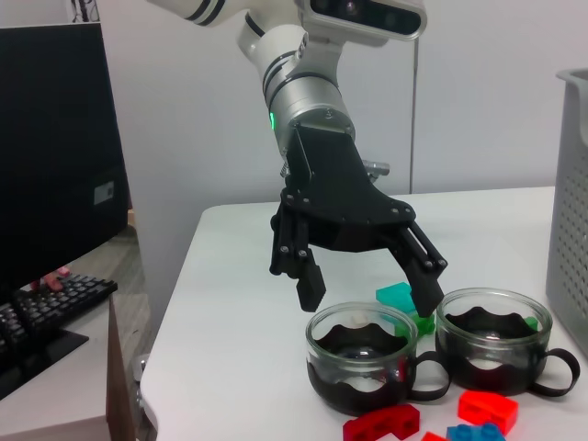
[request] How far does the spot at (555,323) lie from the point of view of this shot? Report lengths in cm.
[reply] Roughly 46.7 cm.
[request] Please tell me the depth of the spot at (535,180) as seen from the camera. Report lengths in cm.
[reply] Roughly 79.2 cm.
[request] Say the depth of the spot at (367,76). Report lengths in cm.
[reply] Roughly 74.5 cm.
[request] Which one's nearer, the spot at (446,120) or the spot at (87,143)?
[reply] The spot at (446,120).
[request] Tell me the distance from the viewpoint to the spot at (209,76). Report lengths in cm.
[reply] Roughly 75.0 cm.
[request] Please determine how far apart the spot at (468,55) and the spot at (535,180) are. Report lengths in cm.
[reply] Roughly 20.3 cm.
